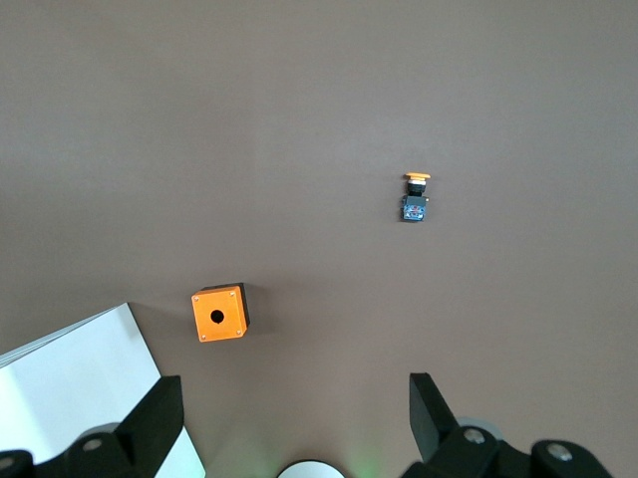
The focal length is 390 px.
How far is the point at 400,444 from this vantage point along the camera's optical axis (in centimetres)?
69.5

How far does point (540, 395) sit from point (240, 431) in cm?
54.2

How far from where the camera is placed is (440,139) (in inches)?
25.13

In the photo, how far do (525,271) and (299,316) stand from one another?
0.397m

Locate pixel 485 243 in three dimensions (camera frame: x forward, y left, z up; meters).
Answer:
(0.655, -0.280, -0.005)

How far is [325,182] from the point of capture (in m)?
0.649

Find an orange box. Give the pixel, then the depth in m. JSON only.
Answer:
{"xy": [218, 313], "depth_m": 0.617}

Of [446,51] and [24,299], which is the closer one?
[446,51]

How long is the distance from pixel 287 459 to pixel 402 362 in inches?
10.91

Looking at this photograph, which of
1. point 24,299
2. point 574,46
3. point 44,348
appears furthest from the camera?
point 24,299

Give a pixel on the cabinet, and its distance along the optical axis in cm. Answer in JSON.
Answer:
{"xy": [71, 398], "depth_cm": 46.9}

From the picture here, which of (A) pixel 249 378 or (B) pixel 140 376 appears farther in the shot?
(A) pixel 249 378

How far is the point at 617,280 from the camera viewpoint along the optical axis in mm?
657

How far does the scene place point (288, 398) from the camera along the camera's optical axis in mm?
689

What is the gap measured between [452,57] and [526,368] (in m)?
0.550

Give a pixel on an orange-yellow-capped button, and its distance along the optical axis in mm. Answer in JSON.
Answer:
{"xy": [415, 196], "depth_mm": 622}

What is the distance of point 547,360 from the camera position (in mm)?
674

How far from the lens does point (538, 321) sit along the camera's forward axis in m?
0.667

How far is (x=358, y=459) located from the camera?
699 mm

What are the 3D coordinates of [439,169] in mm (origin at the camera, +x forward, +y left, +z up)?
(643, -197, 118)
